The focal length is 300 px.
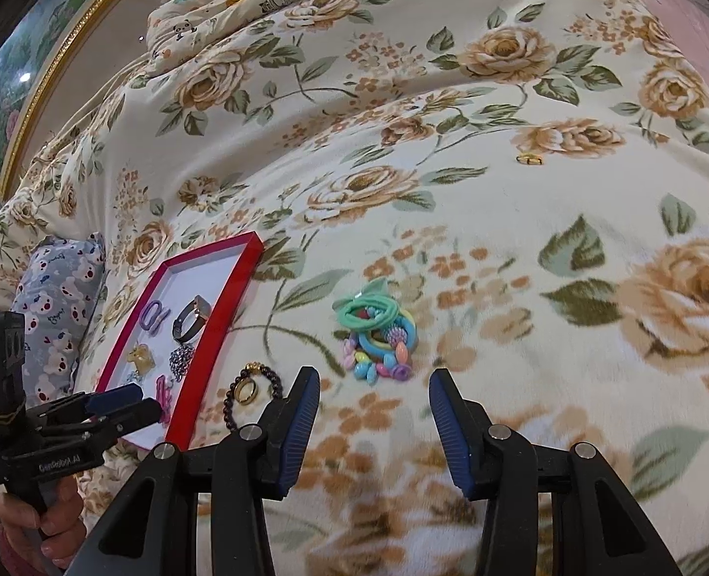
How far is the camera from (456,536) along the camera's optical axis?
0.095 m

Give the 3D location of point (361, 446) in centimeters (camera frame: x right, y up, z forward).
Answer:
(0.3, -8.7, 15.0)

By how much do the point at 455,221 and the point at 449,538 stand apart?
0.768 feet

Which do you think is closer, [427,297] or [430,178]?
[427,297]

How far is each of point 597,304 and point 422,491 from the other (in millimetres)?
148

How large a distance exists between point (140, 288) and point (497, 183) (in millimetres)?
669

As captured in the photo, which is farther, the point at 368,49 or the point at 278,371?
the point at 368,49

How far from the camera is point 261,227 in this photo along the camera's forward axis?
0.412 metres

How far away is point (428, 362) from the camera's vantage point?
176mm

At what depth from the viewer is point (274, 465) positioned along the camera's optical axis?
0.068 metres

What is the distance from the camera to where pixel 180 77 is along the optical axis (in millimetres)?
451

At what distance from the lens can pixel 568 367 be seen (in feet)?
0.419

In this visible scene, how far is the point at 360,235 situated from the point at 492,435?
0.245m

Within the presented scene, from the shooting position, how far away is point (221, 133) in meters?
0.515

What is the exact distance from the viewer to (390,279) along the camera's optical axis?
24.1 cm

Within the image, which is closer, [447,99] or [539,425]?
[539,425]

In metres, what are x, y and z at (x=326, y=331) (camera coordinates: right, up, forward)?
(-0.022, -0.034, 0.235)
